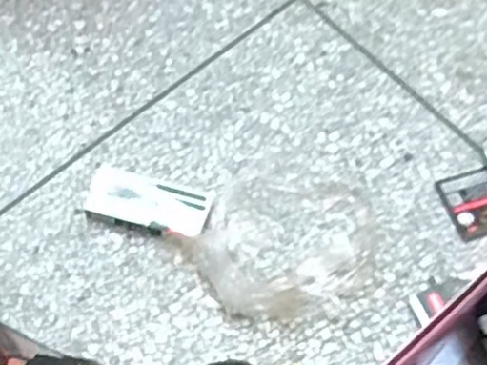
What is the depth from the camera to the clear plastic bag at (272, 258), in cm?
87.9
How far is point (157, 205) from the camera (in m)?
0.91
